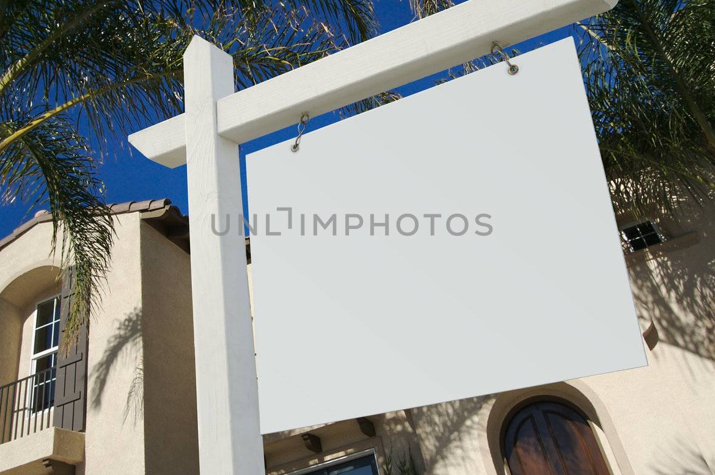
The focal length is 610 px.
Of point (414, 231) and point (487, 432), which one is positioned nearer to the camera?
point (414, 231)

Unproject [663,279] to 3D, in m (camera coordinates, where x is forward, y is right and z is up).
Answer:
(8.96, 4.42, -0.61)

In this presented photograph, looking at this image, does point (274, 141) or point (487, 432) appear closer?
point (274, 141)

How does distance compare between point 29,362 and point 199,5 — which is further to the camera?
point 29,362

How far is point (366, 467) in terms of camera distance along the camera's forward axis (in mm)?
10231

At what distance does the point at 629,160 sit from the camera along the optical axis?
26.3 feet

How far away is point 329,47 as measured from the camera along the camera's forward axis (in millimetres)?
5663

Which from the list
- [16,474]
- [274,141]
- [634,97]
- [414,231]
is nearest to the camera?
[414,231]

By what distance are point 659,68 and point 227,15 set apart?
15.3ft

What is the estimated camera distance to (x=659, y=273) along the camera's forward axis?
29.6 ft

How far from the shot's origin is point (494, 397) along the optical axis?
29.7 feet

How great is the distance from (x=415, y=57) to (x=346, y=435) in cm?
932

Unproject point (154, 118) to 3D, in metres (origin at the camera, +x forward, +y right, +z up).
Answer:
(5.62, -1.87, 1.10)

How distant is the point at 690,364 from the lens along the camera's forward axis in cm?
830

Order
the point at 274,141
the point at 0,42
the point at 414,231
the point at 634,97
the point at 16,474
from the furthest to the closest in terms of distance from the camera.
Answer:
the point at 16,474 > the point at 634,97 > the point at 0,42 > the point at 274,141 > the point at 414,231

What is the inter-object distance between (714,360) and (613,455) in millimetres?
1826

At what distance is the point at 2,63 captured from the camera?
17.2 ft

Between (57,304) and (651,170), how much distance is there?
9.84 metres

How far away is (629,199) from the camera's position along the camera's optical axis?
837 centimetres

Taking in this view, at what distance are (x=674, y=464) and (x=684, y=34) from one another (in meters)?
5.20

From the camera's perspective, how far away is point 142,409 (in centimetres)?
843

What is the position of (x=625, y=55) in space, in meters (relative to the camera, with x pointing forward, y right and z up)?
(6.76, 2.95, 2.01)

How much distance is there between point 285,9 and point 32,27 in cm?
213
